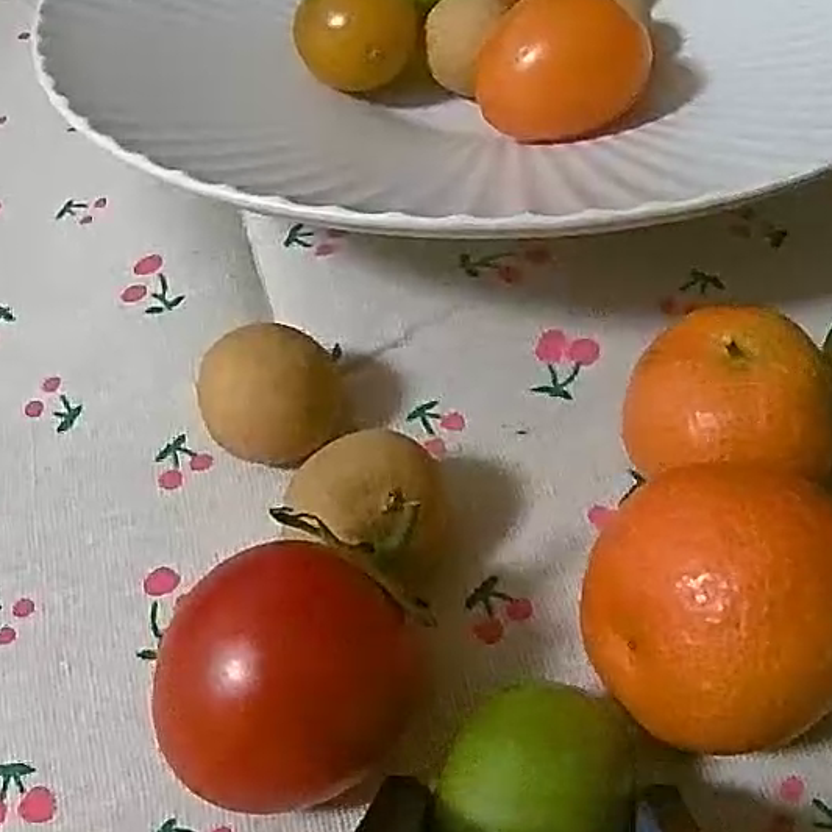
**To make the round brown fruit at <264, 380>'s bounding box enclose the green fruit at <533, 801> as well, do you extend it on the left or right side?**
right

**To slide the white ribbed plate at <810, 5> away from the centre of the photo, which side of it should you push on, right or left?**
left

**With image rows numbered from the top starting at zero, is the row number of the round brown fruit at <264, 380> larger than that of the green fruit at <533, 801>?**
no

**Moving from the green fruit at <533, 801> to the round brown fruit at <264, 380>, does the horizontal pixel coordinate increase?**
no

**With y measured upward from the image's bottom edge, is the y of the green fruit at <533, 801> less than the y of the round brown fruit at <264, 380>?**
yes

